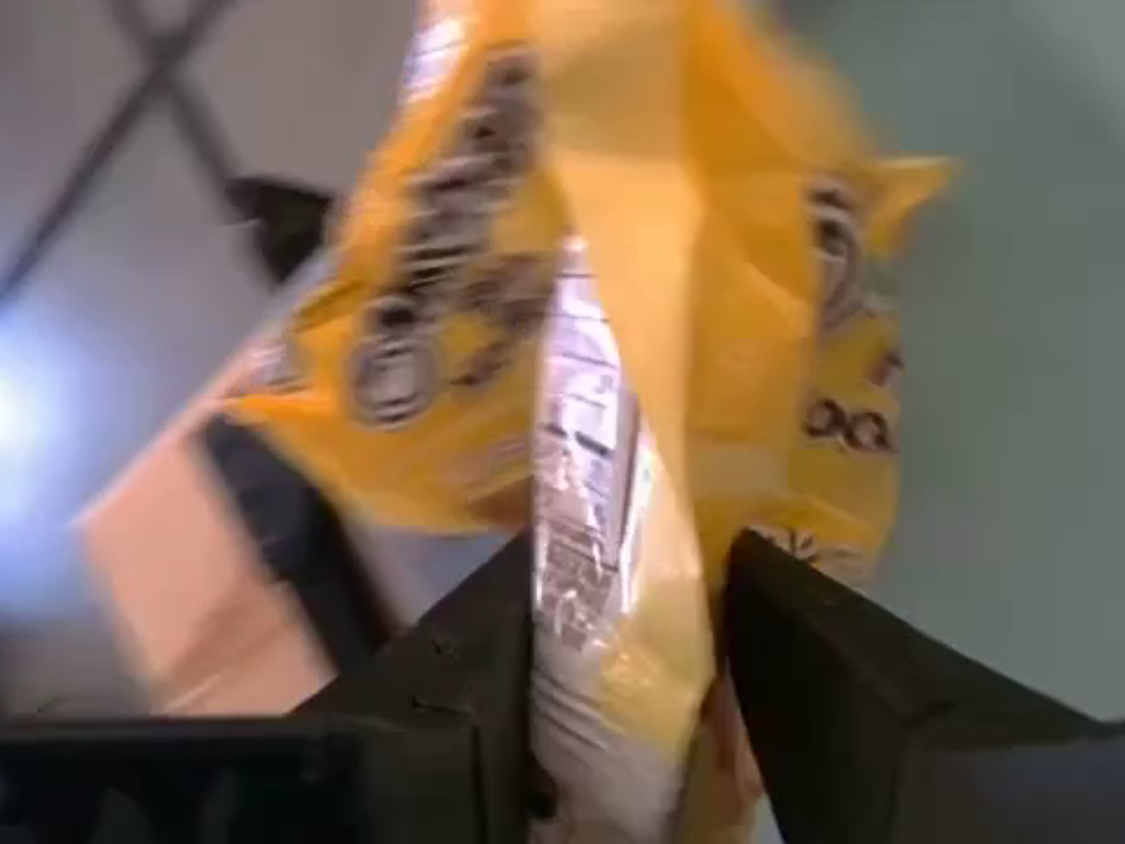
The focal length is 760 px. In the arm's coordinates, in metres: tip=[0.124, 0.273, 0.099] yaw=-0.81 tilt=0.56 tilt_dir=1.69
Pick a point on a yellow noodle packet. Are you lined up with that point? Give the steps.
Yellow noodle packet: at (610, 352)
Spot straight below the gripper: (782, 491)
Error right in the image ≈ 0.005 m, ignoring height (the point only appears left of the landing spot because of the viewpoint)
Error up in the image ≈ 0.028 m
Image right, in the arm's axes = (cos(yaw), sin(yaw)) = (cos(-0.81), sin(-0.81)) = (0.689, -0.724)
Image up, in the arm's axes = (-sin(yaw), cos(yaw)) = (0.724, 0.689)
Move = error right · image right + error up · image up = 0.005 · (0.689, -0.724) + 0.028 · (0.724, 0.689) = (0.024, 0.016) m
Goal = tip + move = (0.124, 0.273) + (0.024, 0.016) = (0.148, 0.289) m
Distance to move = √(0.024² + 0.016²) = 0.029 m
Lined up (within 0.02 m)? 0.029 ≥ 0.02, so no
